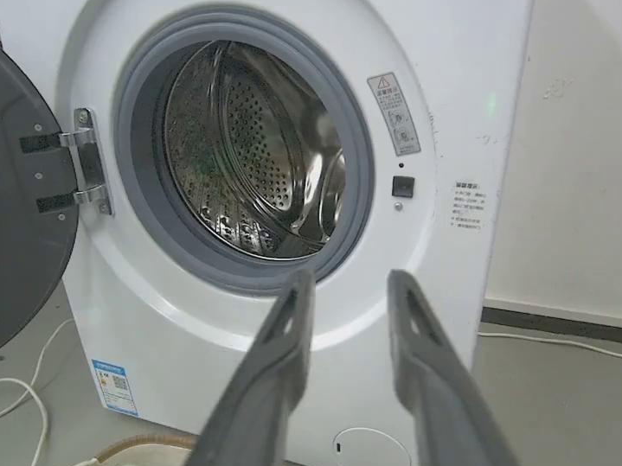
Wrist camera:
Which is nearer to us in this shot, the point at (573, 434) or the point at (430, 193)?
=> The point at (430, 193).
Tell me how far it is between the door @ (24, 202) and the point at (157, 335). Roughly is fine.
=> 244 mm.
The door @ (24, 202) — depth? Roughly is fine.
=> 522 mm.
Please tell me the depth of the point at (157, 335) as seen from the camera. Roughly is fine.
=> 633 mm.
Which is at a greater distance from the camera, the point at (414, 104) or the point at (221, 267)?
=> The point at (221, 267).
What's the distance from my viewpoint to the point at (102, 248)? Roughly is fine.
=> 615 mm.
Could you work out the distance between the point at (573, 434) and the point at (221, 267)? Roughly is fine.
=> 672 mm.
